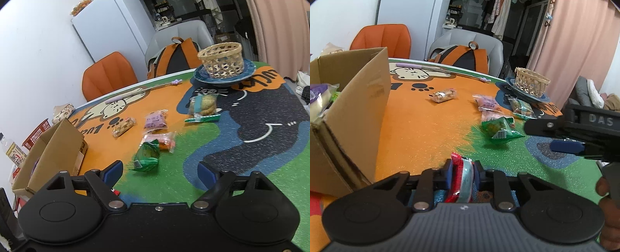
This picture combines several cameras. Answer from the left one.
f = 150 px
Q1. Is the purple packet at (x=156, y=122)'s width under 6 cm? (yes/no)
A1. Yes

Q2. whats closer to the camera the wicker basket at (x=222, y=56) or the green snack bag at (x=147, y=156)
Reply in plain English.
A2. The green snack bag is closer to the camera.

